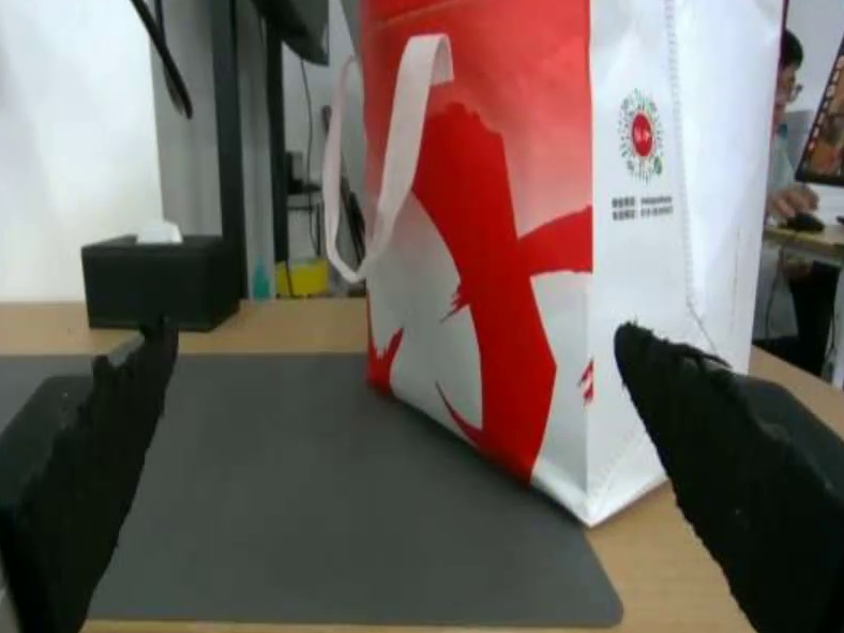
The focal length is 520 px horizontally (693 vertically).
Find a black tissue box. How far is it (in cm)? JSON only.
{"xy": [184, 281], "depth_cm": 74.3}
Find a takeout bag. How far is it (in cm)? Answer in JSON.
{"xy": [570, 102], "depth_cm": 32.0}
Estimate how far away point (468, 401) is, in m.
0.401
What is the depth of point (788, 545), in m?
0.079
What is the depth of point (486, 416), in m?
0.390
